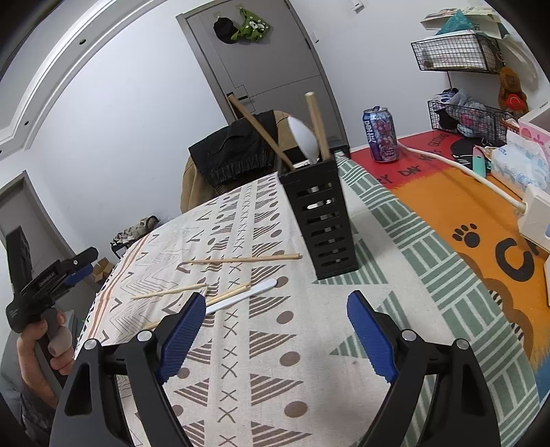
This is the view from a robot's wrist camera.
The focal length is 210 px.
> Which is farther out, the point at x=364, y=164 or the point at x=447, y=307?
the point at x=364, y=164
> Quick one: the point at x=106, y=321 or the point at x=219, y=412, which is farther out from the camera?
the point at x=106, y=321
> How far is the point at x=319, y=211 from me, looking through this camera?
about 0.172 metres
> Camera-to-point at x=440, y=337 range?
about 0.115 metres
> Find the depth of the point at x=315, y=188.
about 0.161 metres
